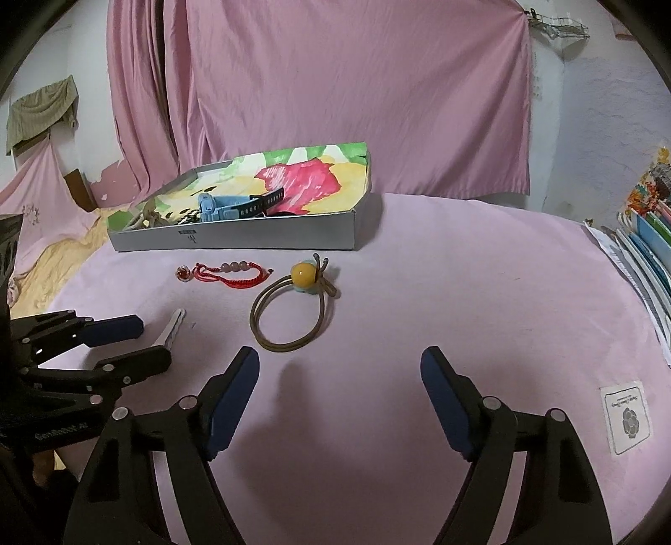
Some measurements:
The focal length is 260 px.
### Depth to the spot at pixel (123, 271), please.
Around 22.4 cm.

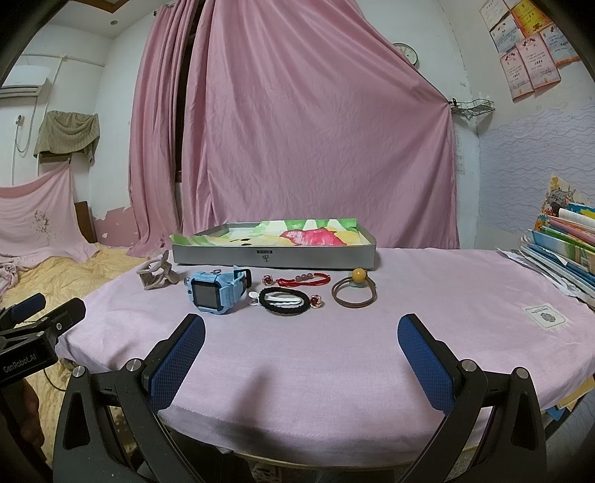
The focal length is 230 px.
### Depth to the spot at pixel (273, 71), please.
Around 102.9 cm.

